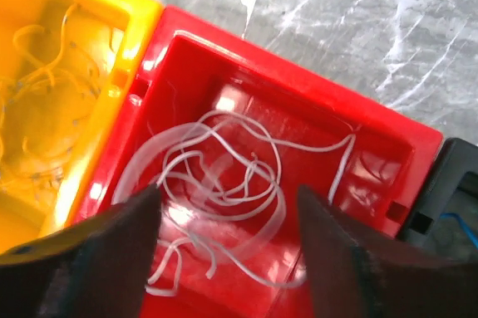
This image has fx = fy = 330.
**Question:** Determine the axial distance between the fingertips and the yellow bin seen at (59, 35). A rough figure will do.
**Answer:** 11 cm.

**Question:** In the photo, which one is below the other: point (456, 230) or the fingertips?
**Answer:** Point (456, 230).

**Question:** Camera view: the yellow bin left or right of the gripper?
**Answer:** Left.

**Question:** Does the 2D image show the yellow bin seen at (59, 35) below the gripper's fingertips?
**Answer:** No.

